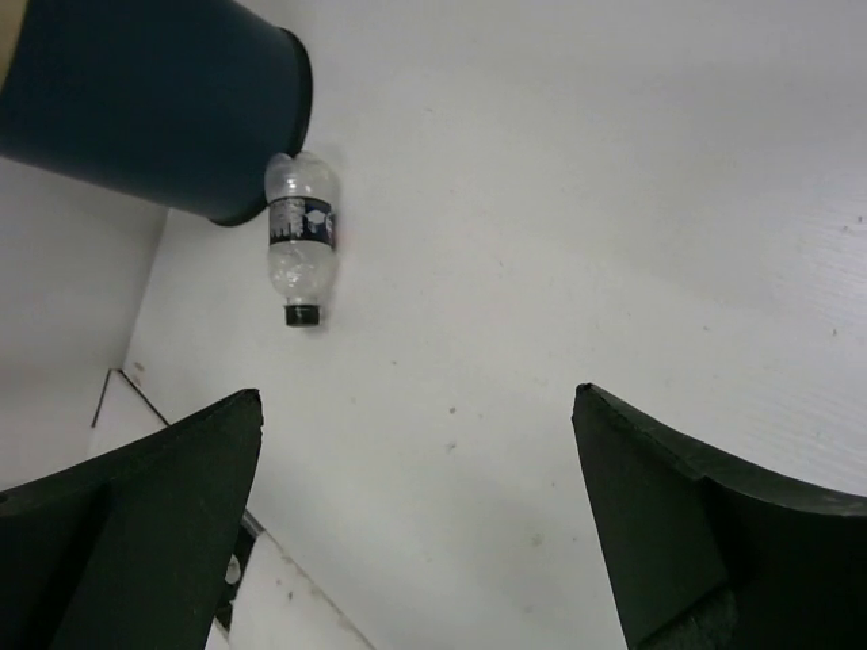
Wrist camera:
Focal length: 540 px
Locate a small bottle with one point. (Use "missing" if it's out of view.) (x=301, y=244)
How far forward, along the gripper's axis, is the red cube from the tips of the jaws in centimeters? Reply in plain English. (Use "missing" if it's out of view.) missing
